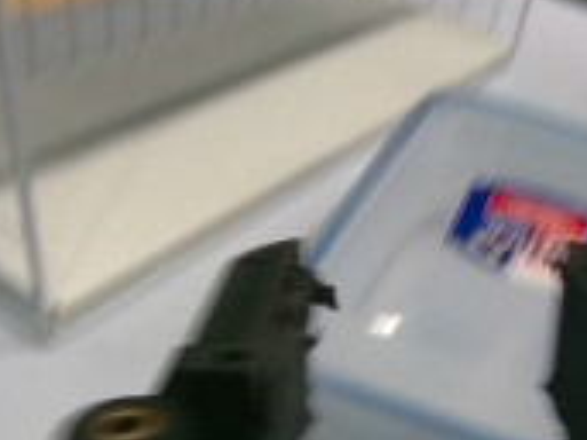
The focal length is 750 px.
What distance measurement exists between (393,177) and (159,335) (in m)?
0.105

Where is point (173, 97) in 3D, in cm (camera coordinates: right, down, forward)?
(-6.2, -6.4, 40.9)

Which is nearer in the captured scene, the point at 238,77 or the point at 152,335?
the point at 152,335

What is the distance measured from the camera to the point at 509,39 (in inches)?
21.06

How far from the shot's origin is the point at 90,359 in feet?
0.892

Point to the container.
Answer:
(502, 366)

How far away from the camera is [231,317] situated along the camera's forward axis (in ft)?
0.289

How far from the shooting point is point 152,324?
0.288m

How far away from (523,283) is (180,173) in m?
0.180

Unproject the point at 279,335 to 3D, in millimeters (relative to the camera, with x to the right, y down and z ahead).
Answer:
(-1, 13, 85)

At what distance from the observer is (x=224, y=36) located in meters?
0.483

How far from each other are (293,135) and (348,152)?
30mm

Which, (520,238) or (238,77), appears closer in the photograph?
(520,238)

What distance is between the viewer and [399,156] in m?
0.280

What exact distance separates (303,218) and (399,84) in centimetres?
14.4

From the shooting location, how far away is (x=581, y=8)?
25.87 inches

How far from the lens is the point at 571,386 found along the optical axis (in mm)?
94

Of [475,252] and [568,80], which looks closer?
[475,252]
